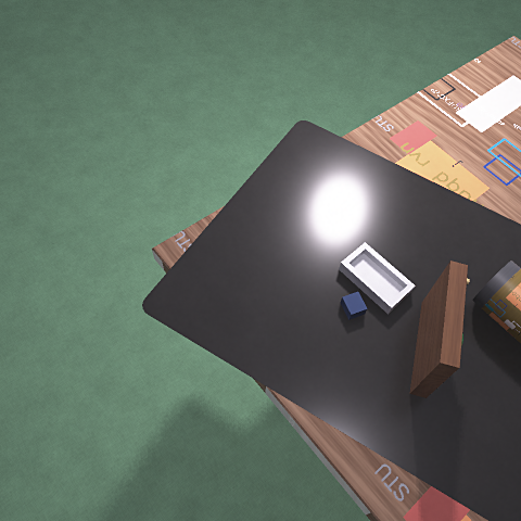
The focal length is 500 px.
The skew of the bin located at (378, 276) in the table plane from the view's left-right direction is 48°.
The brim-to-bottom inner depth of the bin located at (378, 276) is 11 mm.
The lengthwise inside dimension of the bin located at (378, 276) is 73 mm.
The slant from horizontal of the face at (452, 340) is 0°.
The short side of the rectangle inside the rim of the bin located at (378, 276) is 33 mm.
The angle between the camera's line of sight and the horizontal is 59°.
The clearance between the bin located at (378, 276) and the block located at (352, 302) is 13 mm.
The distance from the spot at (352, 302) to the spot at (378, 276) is 59 mm.
